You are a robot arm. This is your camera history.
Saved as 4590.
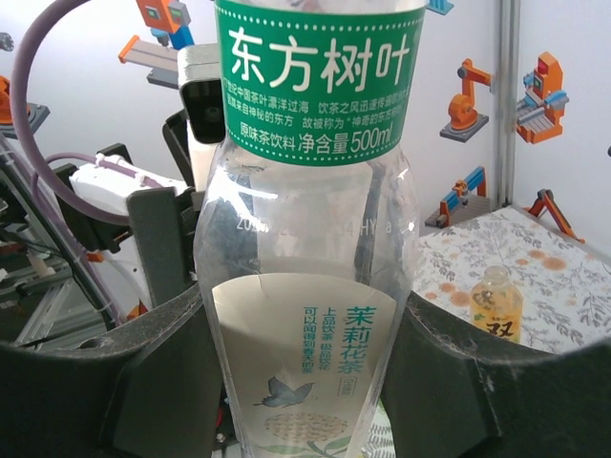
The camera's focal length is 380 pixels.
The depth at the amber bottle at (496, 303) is 18.3 inches.
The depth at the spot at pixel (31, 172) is 27.9 inches.
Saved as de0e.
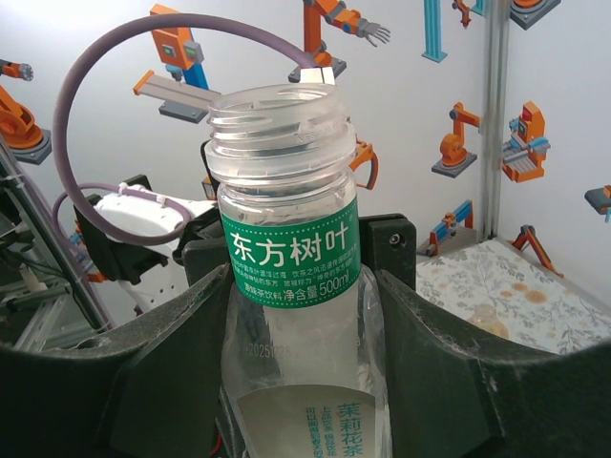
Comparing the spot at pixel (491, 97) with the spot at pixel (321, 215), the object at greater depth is the spot at pixel (491, 97).
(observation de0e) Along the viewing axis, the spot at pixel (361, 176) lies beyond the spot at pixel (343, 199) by 31.2 inches.
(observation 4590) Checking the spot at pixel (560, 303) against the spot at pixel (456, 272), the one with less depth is the spot at pixel (560, 303).
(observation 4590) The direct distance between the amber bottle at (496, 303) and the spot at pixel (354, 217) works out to 18.1 inches.
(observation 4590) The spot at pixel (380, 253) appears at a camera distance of 3.2 inches.
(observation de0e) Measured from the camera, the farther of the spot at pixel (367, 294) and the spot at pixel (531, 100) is the spot at pixel (531, 100).
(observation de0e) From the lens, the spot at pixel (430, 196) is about 38.1 inches away.
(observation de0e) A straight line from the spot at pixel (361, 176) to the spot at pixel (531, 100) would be 15.5 inches long.
